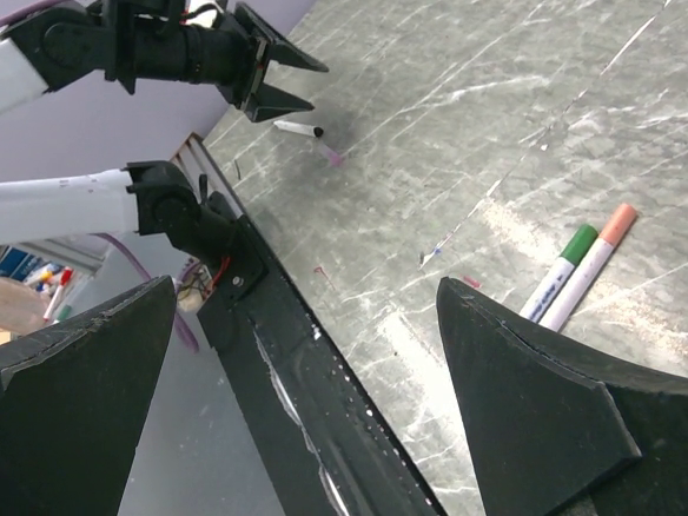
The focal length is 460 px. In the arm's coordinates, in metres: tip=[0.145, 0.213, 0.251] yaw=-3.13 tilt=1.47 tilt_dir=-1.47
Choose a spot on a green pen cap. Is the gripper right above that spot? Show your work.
Green pen cap: pixel (587, 233)
Going straight down, the gripper lands at: (542, 409)
Offset right in the picture ≈ 0.059 m
Offset up in the picture ≈ 0.113 m
Picture right, in the arm's axes = (cos(yaw), sin(yaw)) = (cos(-3.13), sin(-3.13)) = (-1.000, -0.012)
Picture up, in the arm's axes = (-sin(yaw), cos(yaw)) = (0.012, -1.000)
Move = offset right × picture right + offset up × picture up = 0.059 × (-1.000, -0.012) + 0.113 × (0.012, -1.000) = (-0.058, -0.114) m
Goal = tip + move = (0.145, 0.213) + (-0.058, -0.114) = (0.087, 0.099) m
Length of the move = √((-0.058)² + (-0.114)²) = 0.128 m
Lined up (within 0.02 m)? 0.128 ≥ 0.02, so no
